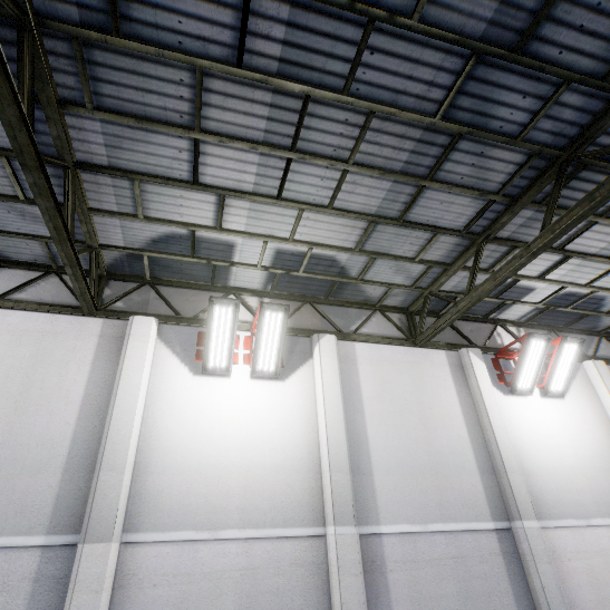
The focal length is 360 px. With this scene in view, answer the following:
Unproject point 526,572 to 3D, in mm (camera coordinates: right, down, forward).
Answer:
(4248, 5170, 6884)

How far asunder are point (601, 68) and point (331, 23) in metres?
3.64

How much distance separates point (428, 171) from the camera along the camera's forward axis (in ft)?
20.3

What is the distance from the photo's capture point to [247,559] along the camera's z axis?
5678mm

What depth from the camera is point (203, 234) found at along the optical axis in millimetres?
7027

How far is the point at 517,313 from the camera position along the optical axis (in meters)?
10.4

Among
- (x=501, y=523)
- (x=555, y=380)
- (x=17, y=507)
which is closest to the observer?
(x=17, y=507)

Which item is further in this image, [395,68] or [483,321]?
[483,321]

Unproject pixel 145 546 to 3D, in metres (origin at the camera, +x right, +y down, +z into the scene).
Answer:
(-2.55, 3.86, 5.36)

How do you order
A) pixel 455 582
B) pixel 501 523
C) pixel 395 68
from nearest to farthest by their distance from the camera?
pixel 395 68 → pixel 455 582 → pixel 501 523

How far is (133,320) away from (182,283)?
4.89 feet

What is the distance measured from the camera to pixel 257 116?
17.0ft

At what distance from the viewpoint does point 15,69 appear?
14.6ft

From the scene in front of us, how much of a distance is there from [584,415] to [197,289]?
10.4 meters

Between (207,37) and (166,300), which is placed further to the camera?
(166,300)

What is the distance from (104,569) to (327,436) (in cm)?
416

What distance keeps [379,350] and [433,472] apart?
2.85m

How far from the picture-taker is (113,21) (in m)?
4.08

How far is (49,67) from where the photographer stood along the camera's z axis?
444 cm

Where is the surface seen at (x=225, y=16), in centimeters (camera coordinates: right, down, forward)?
(-92, -329, 420)

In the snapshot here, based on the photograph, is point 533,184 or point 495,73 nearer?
point 495,73

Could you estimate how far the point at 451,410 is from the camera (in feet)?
27.7

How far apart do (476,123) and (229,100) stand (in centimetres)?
361
